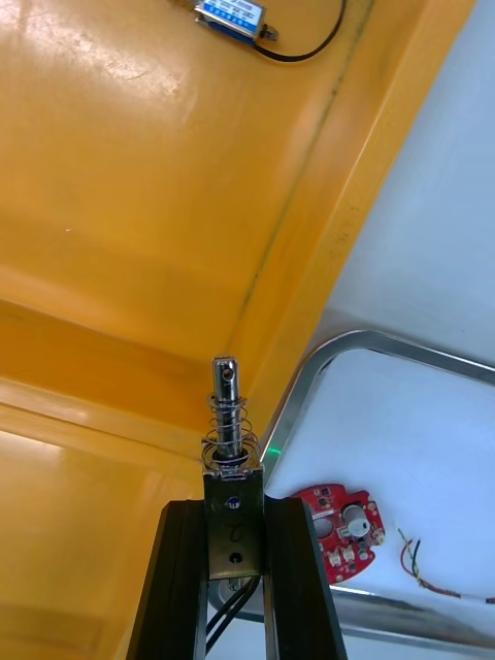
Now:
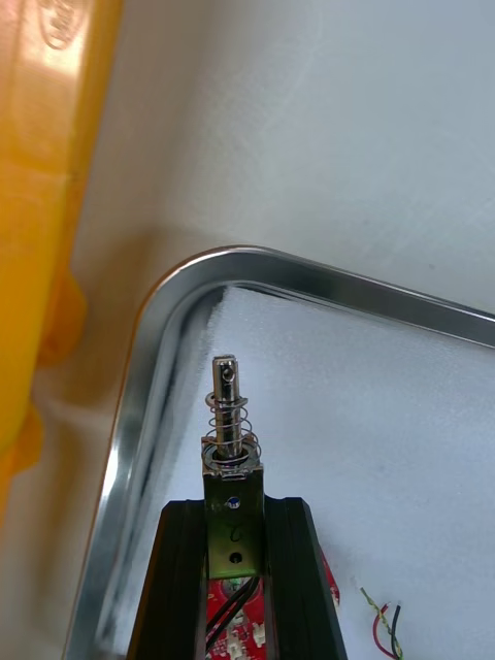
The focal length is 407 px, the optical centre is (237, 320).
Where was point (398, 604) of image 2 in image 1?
[419, 539]
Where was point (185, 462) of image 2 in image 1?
[297, 446]
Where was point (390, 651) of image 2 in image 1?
[410, 570]
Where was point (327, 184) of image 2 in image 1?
[409, 281]
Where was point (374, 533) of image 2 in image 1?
[410, 493]
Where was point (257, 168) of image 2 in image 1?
[369, 270]
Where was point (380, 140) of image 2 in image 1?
[444, 257]
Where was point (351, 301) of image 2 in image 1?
[426, 358]
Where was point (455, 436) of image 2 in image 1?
[468, 432]
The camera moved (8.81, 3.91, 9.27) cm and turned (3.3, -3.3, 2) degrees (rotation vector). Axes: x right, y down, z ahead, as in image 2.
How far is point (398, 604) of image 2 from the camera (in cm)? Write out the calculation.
Match in image 1: (419, 539)
Lens distortion: too large to triangulate
Depth ≈ 22.0 cm
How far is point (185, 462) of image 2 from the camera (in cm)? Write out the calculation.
Match in image 1: (297, 446)
Lens distortion: small
With the camera's turn undone = (297, 446) rotated by (-3.3, 3.3, -2) degrees = (328, 471)
Shift in x = 328 − 185 = 143 px
Pixels from centre = 328 − 237 = 91 px
Depth = (focal length × move right − pixels from centre × move ahead) ÷ shift = (407 × 8.81 − 91 × 9.27) ÷ 143 = (3585.67 − 843.57) ÷ 143 = 2742.1 ÷ 143 = 19.2 cm
